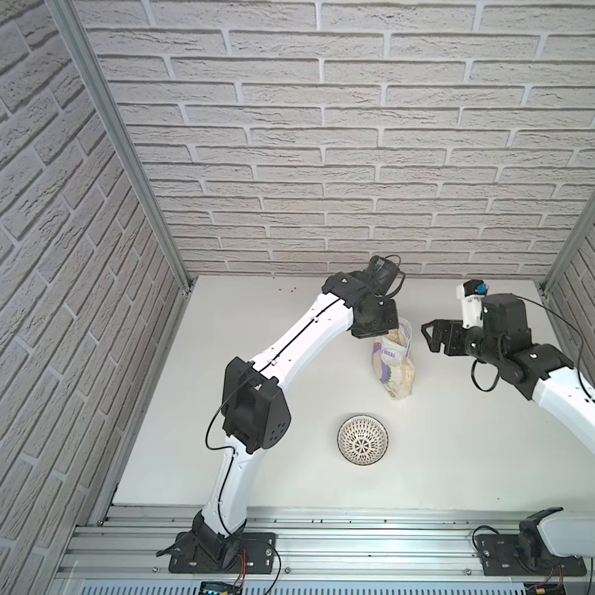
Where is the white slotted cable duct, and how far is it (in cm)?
(182, 594), 71.0 cm
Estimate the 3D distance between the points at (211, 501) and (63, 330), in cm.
43.4
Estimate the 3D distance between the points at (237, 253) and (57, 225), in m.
0.506
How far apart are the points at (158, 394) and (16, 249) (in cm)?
49.4
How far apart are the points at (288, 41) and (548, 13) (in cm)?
49.9
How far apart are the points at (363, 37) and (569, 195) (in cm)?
66.3
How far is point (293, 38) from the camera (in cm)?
75.2
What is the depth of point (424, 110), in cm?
85.8
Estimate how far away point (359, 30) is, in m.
0.736
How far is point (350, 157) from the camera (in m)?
0.936
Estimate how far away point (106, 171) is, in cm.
86.3
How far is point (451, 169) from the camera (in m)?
0.967
